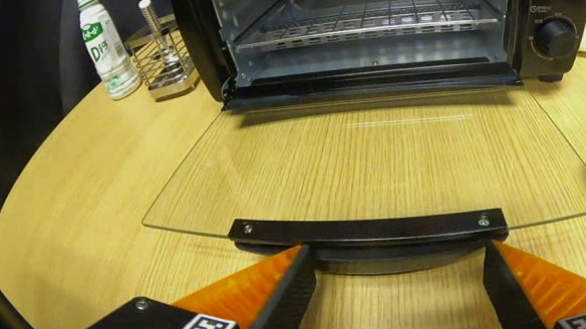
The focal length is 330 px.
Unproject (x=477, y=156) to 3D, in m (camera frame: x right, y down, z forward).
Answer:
(0.125, -0.003, 0.201)

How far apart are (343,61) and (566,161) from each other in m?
0.212

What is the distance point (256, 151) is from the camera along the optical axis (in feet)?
0.912

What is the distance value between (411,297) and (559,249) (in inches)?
3.53

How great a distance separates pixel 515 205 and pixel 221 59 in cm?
26.1

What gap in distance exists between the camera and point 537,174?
0.565 ft

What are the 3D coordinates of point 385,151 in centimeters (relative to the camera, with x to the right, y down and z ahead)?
(6.7, -1.0, 23.3)

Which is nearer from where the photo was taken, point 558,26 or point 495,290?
point 495,290

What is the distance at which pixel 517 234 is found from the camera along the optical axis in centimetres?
15.4

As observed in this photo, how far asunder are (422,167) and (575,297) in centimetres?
15.1

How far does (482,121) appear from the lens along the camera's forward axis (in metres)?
0.222

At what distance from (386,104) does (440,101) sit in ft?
0.153

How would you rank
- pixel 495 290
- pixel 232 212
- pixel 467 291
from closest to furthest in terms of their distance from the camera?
pixel 495 290
pixel 467 291
pixel 232 212

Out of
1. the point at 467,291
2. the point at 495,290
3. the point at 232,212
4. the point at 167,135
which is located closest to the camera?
the point at 495,290

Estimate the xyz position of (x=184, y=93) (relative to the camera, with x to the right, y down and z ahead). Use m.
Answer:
(-0.146, -0.096, 0.404)

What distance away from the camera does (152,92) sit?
1.313 ft

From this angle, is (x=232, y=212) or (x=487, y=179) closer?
(x=487, y=179)

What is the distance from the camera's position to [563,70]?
19.1 centimetres

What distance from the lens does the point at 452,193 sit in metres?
0.189

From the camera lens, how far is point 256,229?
0.175 meters

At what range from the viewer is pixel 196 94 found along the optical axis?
39.1cm

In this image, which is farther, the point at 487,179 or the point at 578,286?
the point at 487,179

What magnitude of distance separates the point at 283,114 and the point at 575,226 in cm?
25.8
